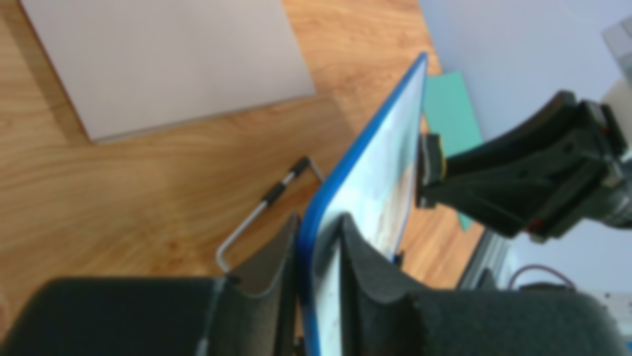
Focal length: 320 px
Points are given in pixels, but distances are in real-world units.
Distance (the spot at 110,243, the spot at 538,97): 79.9 cm.
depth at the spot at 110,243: 19.8 cm.
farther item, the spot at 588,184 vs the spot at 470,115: The spot at 470,115.
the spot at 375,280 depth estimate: 7.8 cm.
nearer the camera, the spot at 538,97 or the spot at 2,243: The spot at 2,243.
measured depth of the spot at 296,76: 35.2 cm.
